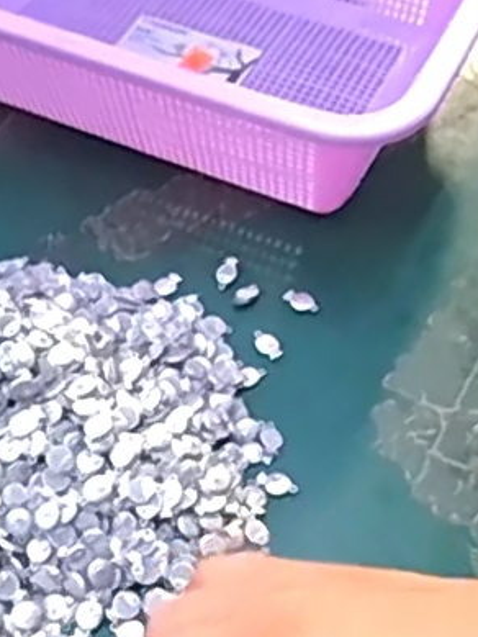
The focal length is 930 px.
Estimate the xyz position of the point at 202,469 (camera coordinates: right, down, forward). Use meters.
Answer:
(-0.012, 0.050, 0.307)

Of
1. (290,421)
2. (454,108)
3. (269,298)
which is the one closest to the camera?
(290,421)

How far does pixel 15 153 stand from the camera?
0.417m

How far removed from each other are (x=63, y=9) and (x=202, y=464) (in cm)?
28.0

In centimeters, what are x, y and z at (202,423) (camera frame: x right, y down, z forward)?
(-1.3, 3.6, 32.0)

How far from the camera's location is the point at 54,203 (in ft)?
1.314

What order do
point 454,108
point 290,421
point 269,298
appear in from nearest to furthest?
point 290,421 → point 269,298 → point 454,108

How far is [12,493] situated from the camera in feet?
0.942

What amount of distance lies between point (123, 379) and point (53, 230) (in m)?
0.103

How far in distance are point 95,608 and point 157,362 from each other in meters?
0.087

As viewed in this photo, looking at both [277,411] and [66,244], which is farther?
[66,244]

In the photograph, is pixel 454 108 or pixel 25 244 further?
pixel 454 108

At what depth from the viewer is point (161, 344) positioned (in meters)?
0.334

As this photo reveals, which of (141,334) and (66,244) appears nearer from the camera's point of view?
(141,334)

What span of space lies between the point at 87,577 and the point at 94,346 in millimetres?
79

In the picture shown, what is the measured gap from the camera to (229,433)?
0.324m

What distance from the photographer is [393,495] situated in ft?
1.057

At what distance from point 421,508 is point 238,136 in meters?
0.160

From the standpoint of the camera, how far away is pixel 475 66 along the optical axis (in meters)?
0.464

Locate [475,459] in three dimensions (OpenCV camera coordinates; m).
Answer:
(0.084, 0.050, 0.333)

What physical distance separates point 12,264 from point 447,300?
0.175m

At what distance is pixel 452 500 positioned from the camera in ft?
1.054

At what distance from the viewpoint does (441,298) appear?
37.7cm
